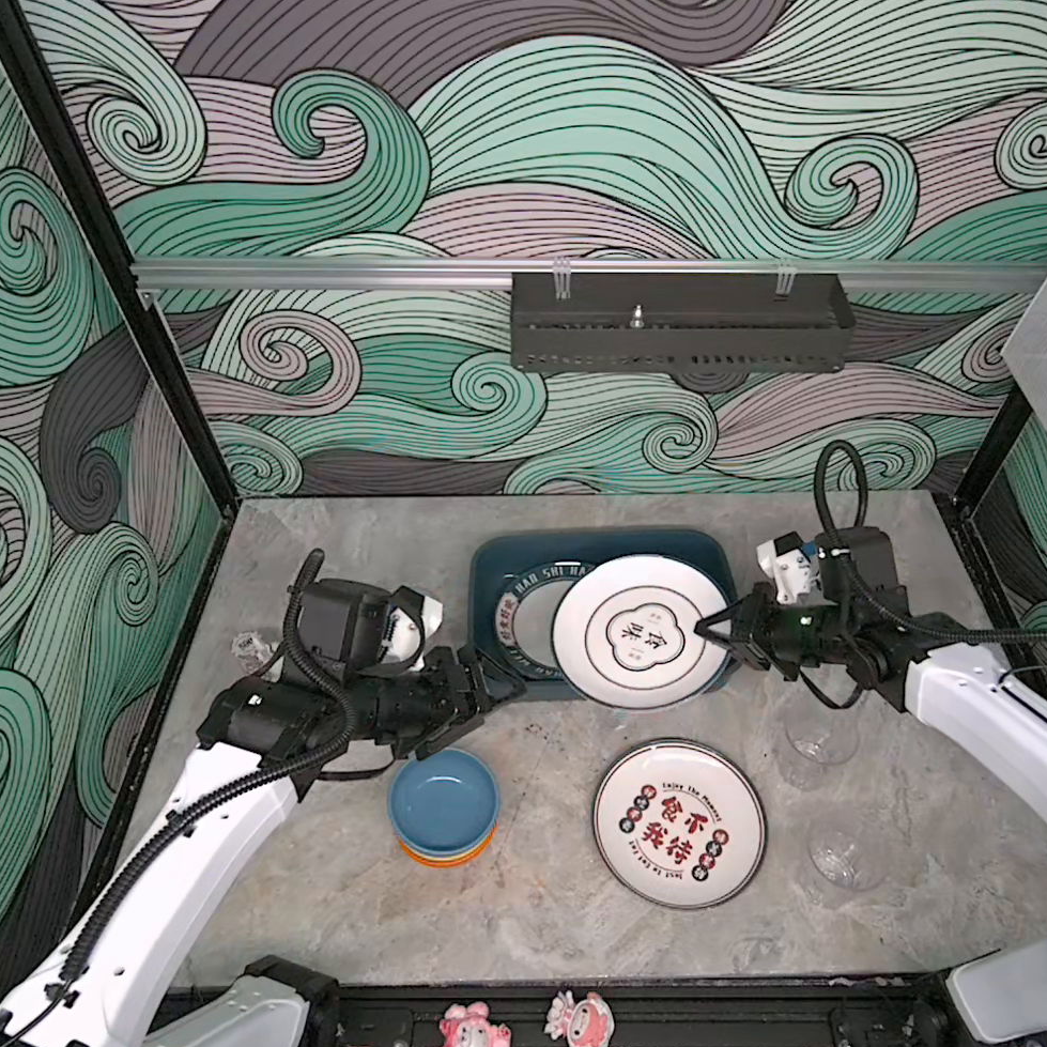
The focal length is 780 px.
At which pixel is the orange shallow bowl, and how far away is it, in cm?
(443, 862), 81.1 cm
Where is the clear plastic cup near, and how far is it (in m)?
(842, 858), 0.873 m
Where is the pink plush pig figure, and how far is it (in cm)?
(471, 1046), 72.0 cm
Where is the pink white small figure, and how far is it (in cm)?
(586, 1026), 73.4 cm
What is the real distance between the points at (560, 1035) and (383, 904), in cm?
23.3
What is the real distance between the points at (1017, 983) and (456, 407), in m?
0.948
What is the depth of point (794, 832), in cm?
89.9
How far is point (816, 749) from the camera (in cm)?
96.0
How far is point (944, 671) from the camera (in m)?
0.589
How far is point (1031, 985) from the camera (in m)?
0.558
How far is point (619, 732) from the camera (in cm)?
98.2
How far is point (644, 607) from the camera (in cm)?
88.2
